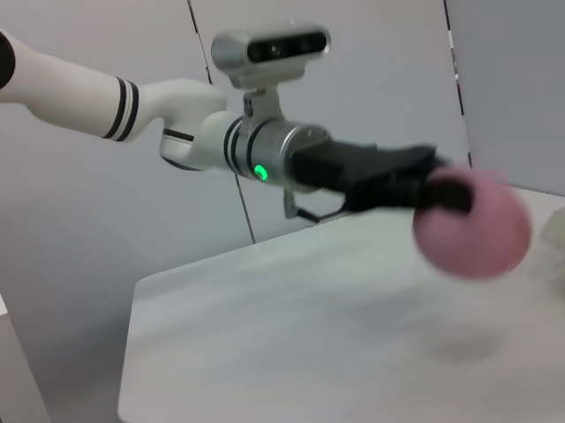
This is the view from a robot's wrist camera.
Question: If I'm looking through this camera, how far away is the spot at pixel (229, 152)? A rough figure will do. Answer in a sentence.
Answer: Along the camera's viewing axis, the spot at pixel (229, 152) is 49 centimeters out.

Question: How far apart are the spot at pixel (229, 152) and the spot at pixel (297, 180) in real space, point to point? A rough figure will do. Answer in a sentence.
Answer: Measured point to point, the spot at pixel (229, 152) and the spot at pixel (297, 180) are 9 centimeters apart.

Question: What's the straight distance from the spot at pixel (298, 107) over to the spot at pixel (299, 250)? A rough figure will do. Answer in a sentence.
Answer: Going straight from the spot at pixel (298, 107) to the spot at pixel (299, 250) covers 24 centimeters.

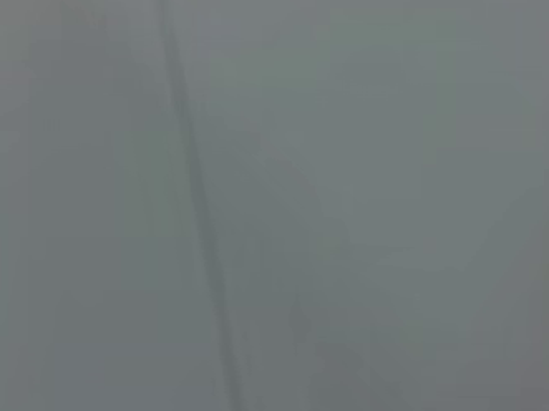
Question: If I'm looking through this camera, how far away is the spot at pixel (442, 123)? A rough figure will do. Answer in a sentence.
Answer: Along the camera's viewing axis, the spot at pixel (442, 123) is 43 centimeters out.

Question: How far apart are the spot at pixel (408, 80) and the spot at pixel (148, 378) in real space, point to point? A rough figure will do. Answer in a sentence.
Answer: Measured point to point, the spot at pixel (408, 80) and the spot at pixel (148, 378) are 27 centimeters apart.

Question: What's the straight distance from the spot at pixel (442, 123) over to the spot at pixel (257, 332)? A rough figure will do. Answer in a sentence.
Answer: Going straight from the spot at pixel (442, 123) to the spot at pixel (257, 332) covers 16 centimeters.

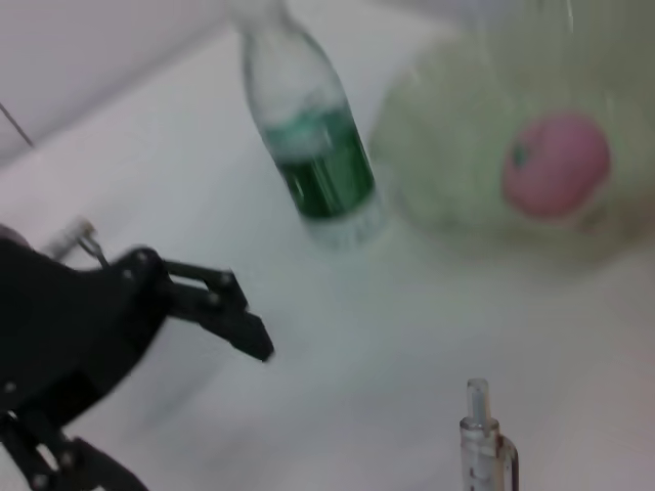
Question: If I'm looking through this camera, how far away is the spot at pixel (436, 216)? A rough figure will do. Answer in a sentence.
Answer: Along the camera's viewing axis, the spot at pixel (436, 216) is 42 centimeters out.

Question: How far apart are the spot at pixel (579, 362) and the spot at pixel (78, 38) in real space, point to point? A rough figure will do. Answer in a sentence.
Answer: Measured point to point, the spot at pixel (579, 362) and the spot at pixel (78, 38) are 65 centimeters apart.

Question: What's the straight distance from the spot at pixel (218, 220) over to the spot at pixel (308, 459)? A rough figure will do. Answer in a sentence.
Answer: Going straight from the spot at pixel (218, 220) to the spot at pixel (308, 459) covers 24 centimeters.

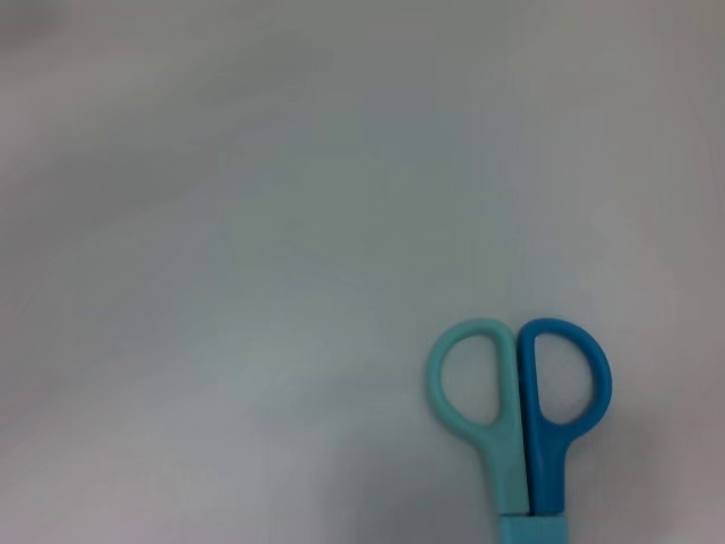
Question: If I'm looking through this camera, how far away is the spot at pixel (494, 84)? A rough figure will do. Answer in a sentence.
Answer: Along the camera's viewing axis, the spot at pixel (494, 84) is 23 centimeters out.

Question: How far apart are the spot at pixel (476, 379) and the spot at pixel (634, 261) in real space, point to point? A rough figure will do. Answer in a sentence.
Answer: Measured point to point, the spot at pixel (476, 379) and the spot at pixel (634, 261) are 6 centimeters apart.

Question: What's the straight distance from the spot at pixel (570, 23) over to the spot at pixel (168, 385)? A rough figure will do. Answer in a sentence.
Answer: Going straight from the spot at pixel (570, 23) to the spot at pixel (168, 385) covers 18 centimeters.

